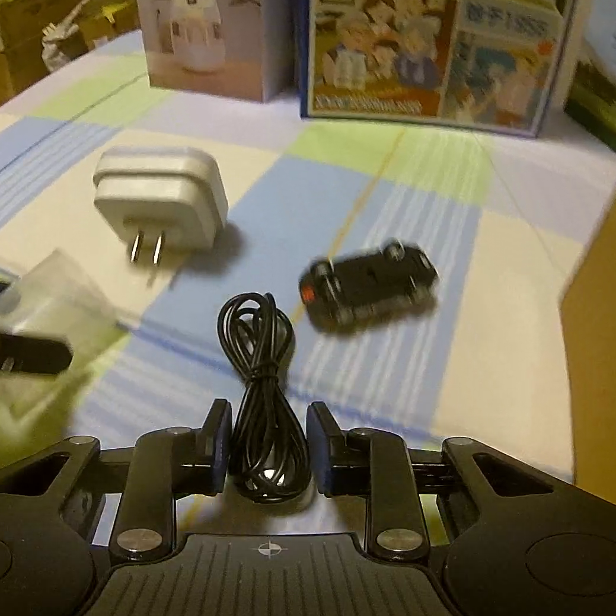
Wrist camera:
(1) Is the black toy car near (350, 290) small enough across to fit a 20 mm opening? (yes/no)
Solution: no
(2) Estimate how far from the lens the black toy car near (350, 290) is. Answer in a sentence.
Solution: As far as I can tell, the black toy car near (350, 290) is 199 mm from the camera.
